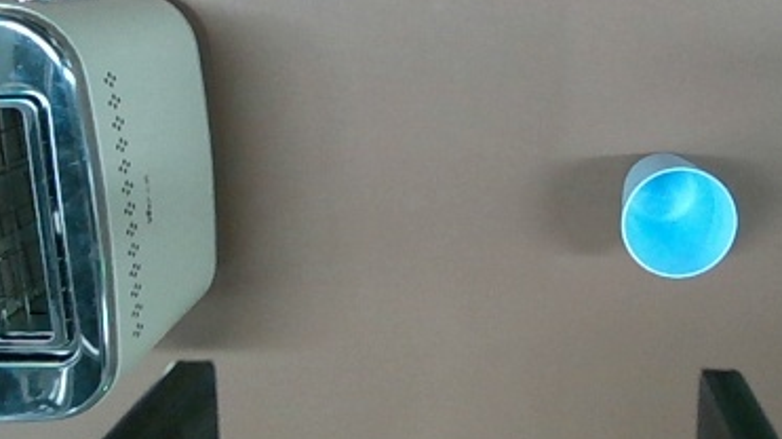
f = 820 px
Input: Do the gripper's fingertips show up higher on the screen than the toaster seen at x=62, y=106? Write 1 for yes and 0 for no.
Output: 0
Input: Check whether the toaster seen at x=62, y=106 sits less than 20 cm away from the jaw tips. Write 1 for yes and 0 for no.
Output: 0
